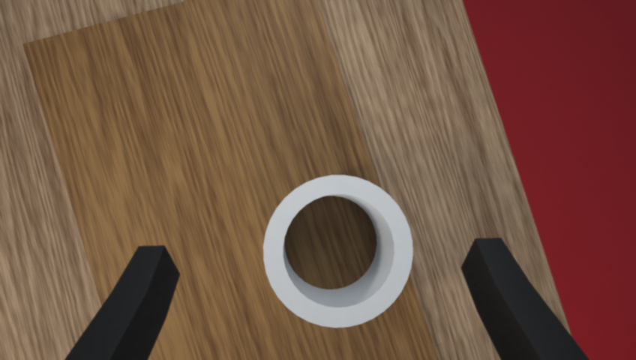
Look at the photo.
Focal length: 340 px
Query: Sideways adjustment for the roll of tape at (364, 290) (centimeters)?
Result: 3 to the right
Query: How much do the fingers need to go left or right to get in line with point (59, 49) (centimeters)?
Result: 20 to the left
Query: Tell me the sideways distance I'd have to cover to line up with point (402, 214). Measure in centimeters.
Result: 6 to the right
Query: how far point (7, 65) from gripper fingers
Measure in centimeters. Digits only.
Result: 31
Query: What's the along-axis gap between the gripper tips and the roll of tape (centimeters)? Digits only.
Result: 6
